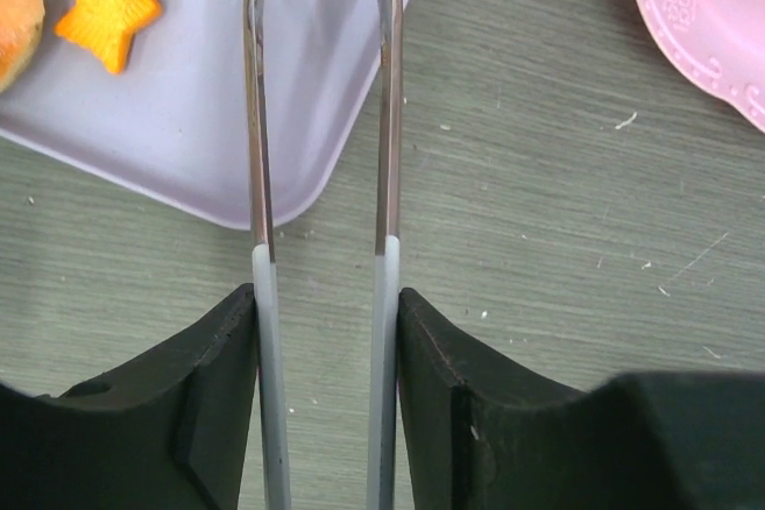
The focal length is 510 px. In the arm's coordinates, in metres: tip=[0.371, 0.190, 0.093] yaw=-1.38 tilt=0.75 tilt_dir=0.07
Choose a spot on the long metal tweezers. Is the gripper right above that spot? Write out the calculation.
Long metal tweezers: pixel (387, 384)
Where the gripper would land: (307, 254)
Gap right in the picture ≈ 0.015 m
Gap up in the picture ≈ -0.021 m
Picture right, in the arm's axes = (cos(yaw), sin(yaw)) = (cos(-1.38), sin(-1.38)) = (0.190, -0.982)
Picture up, in the arm's axes = (-sin(yaw), cos(yaw)) = (0.982, 0.190)
Move = gap right × picture right + gap up × picture up = 0.015 × (0.190, -0.982) + (-0.021) × (0.982, 0.190) = (-0.018, -0.019) m
New position = tip + move = (0.371, 0.190) + (-0.018, -0.019) = (0.353, 0.171) m
Distance to move = √((-0.018)² + (-0.019)²) = 0.026 m
Lined up (within 0.02 m)? 0.026 ≥ 0.02, so no
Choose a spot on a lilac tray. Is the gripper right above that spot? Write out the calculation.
Lilac tray: pixel (147, 128)
Where the gripper would land: (307, 254)
Gap right in the picture ≈ -0.066 m
Gap up in the picture ≈ 0.054 m
Picture right, in the arm's axes = (cos(yaw), sin(yaw)) = (cos(-1.38), sin(-1.38)) = (0.190, -0.982)
Picture up, in the arm's axes = (-sin(yaw), cos(yaw)) = (0.982, 0.190)
Move = gap right × picture right + gap up × picture up = -0.066 × (0.190, -0.982) + 0.054 × (0.982, 0.190) = (0.040, 0.075) m
New position = tip + move = (0.371, 0.190) + (0.040, 0.075) = (0.411, 0.265) m
Distance to move = √(0.040² + 0.075²) = 0.085 m
Lined up (within 0.02 m)? 0.085 ≥ 0.02, so no
